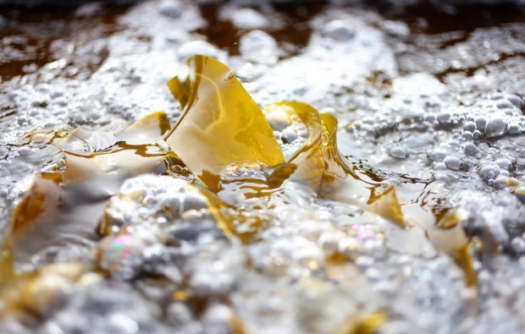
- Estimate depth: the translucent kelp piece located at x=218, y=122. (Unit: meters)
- ~0.439 m
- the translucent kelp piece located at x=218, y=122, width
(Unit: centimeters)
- ~6.5 cm
